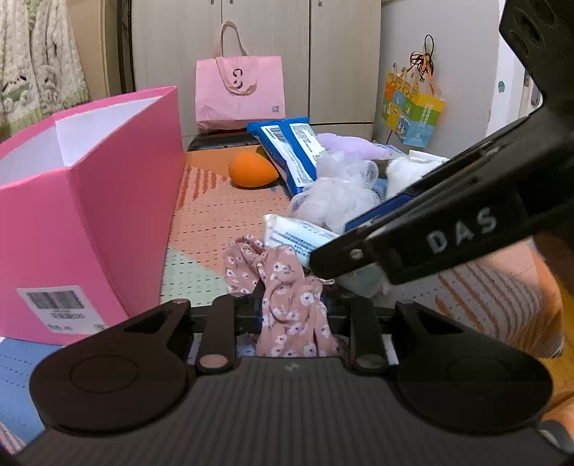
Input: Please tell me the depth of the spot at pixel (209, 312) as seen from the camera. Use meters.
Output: 0.091
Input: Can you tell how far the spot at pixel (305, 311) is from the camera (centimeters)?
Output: 10.6
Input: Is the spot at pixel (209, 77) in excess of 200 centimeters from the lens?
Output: nope
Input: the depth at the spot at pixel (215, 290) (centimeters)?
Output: 16.9
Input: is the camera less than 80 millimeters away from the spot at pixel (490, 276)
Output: nope
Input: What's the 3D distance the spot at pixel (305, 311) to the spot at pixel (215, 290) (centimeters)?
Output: 8.5
